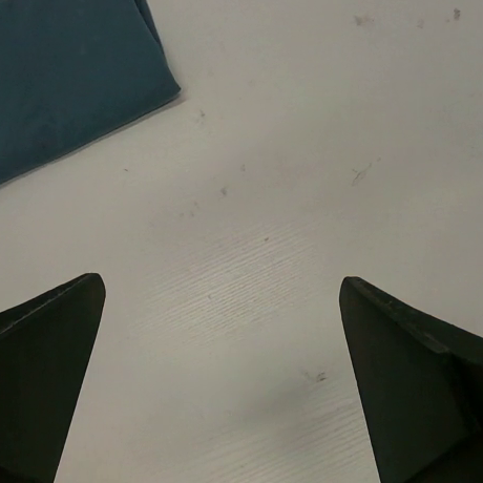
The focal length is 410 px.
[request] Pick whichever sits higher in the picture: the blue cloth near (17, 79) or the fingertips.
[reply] the blue cloth near (17, 79)
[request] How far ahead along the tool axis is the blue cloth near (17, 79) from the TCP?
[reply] ~313 mm
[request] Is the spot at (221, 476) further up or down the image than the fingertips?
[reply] down
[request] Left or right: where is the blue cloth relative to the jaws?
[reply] left
